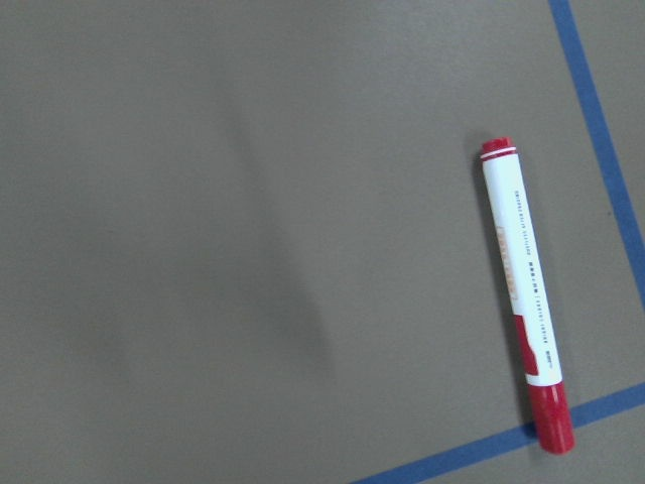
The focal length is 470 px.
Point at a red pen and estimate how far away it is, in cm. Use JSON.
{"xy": [527, 291], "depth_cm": 21.3}
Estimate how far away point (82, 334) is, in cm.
21.6
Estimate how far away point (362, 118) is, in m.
0.23
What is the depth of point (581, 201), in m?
0.23
